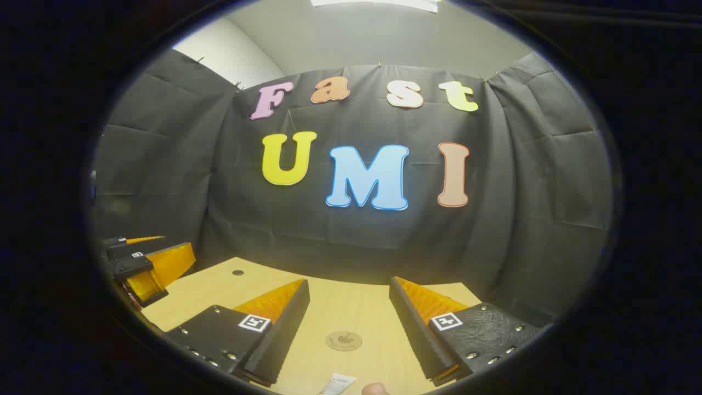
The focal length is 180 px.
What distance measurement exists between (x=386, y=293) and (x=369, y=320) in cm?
16.8

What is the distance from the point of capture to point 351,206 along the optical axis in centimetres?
73.3

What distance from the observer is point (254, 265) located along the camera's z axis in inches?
25.31

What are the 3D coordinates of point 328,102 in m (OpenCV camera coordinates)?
(-0.124, -0.597, 0.787)

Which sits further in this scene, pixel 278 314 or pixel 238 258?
pixel 238 258

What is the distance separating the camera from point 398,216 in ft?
2.284

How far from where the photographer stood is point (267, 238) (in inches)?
30.38

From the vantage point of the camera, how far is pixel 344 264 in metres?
0.723

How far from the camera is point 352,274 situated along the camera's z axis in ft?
2.345

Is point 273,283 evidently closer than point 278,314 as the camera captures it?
No

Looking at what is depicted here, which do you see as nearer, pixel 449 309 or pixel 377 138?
pixel 449 309

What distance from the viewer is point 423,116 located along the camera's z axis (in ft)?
2.332

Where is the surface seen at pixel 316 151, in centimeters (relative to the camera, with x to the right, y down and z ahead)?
(-16.5, -26.7, 77.2)

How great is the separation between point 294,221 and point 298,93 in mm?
823

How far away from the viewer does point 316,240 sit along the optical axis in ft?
2.450

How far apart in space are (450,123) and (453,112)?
93 millimetres

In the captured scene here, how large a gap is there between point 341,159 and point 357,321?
69.0 centimetres

